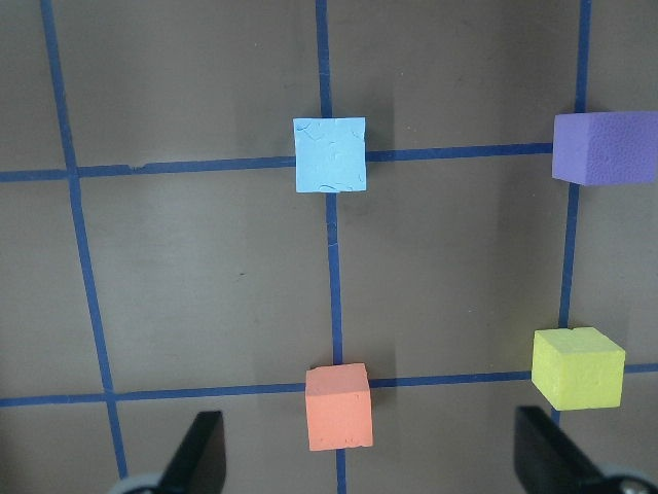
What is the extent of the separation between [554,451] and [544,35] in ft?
1.367

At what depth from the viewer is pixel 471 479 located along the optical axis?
53.8 centimetres

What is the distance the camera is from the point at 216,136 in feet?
1.463

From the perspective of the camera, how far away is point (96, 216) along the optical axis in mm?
462

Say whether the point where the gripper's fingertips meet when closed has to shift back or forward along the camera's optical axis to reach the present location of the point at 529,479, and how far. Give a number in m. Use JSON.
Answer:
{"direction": "back", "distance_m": 0.026}

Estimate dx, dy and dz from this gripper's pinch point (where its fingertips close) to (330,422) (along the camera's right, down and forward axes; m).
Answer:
(-0.012, 0.106, 0.286)

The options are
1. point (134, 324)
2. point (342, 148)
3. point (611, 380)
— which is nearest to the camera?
point (342, 148)

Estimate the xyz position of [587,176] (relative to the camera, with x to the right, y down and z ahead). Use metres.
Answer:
(0.213, -0.059, 0.397)

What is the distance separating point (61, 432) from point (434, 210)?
1.515 feet

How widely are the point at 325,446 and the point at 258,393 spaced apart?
97 mm

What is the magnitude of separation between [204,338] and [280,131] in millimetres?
223

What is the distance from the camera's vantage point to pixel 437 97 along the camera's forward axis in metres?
0.441

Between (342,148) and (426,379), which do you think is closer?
(342,148)

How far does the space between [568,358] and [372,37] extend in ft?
1.120

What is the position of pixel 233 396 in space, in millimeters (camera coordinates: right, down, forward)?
(-104, 159, 510)

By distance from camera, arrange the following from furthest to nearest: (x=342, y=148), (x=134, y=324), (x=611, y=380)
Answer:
(x=134, y=324)
(x=611, y=380)
(x=342, y=148)

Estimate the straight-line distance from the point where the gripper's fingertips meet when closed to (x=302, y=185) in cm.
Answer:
26.4

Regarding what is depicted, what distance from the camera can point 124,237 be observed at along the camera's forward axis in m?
0.467

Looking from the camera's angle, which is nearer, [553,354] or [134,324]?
[553,354]

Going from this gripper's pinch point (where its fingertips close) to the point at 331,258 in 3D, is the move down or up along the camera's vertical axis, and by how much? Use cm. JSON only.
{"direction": "up", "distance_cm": 4.6}

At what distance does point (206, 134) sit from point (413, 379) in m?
0.325

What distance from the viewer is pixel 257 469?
0.530m

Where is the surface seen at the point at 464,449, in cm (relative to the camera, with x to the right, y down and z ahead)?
(14.7, 22.3, 52.8)

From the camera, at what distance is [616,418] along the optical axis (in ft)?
1.718

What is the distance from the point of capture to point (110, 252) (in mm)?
470

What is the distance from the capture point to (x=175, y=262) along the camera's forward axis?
1.554ft

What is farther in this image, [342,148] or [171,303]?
[171,303]
